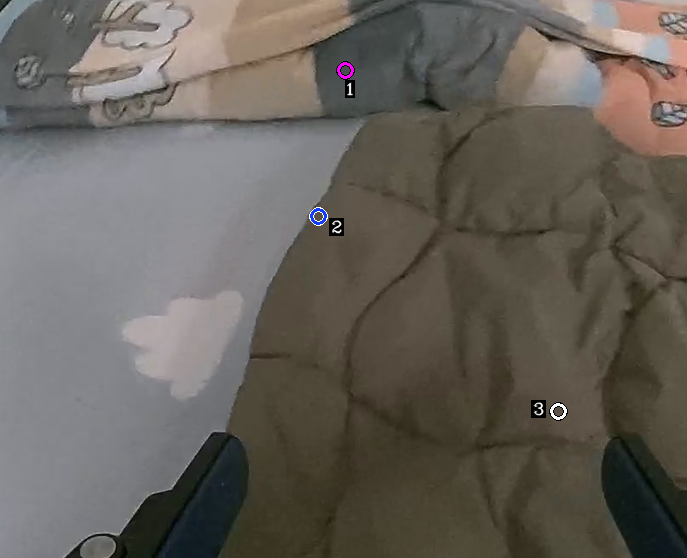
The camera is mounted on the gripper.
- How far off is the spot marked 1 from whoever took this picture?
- From where the picture was taken, the spot marked 1 is about 19.0 inches away.
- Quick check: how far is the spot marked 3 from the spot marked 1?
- The distance of the spot marked 3 from the spot marked 1 is about 16.3 inches.
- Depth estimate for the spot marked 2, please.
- The picture puts the spot marked 2 at a depth of 9.5 inches.
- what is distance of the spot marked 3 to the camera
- The spot marked 3 has a depth from the camera of 6.2 inches.
